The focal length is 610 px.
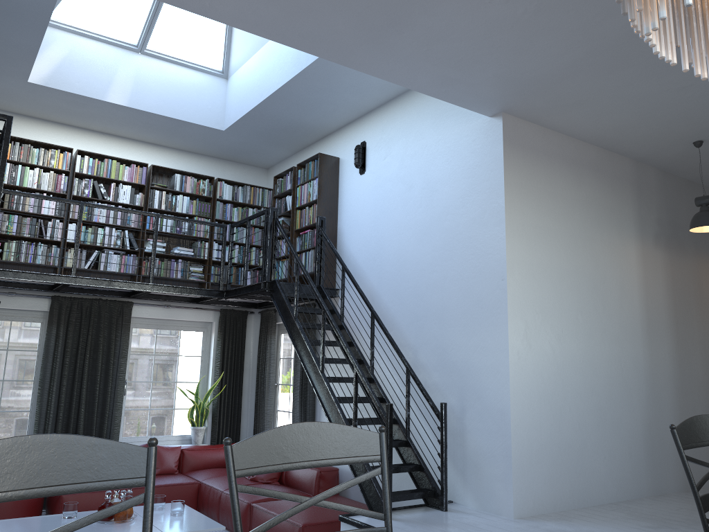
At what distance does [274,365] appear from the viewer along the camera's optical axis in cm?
809

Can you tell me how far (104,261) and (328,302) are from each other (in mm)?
2871

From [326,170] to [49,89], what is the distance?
10.4ft

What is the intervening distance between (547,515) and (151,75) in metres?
6.24

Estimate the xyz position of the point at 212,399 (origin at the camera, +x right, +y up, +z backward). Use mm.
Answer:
(-1858, -2071, -8049)

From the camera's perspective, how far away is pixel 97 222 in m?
7.44

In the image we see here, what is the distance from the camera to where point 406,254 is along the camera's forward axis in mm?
6171

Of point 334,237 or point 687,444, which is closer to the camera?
point 687,444

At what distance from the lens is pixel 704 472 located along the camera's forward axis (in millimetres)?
6262

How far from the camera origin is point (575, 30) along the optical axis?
4.06 metres

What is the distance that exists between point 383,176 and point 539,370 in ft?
8.80

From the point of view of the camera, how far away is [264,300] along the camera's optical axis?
25.7ft

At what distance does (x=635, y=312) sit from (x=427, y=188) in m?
2.37

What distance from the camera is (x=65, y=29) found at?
682 cm

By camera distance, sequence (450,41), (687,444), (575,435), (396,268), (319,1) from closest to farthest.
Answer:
(687,444), (319,1), (450,41), (575,435), (396,268)

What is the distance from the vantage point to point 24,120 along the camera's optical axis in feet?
24.4

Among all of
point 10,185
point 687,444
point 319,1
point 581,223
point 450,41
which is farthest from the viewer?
point 10,185

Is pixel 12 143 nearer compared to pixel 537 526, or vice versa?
pixel 537 526

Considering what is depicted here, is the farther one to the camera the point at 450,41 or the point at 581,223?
the point at 581,223

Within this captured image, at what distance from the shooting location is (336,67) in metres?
6.07

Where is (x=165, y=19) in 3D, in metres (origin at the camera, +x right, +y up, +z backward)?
(-2.17, 2.56, -7.06)

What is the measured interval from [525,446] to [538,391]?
0.46 meters

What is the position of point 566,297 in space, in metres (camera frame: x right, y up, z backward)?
(1.88, -0.50, -5.44)
